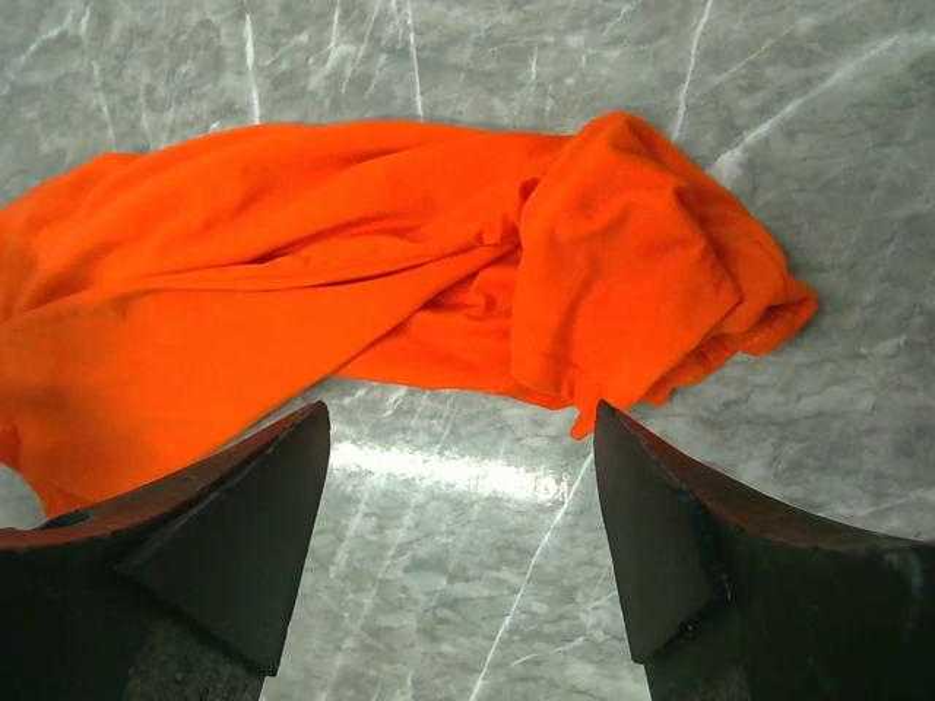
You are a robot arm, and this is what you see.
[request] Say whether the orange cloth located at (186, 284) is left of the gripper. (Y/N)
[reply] Y
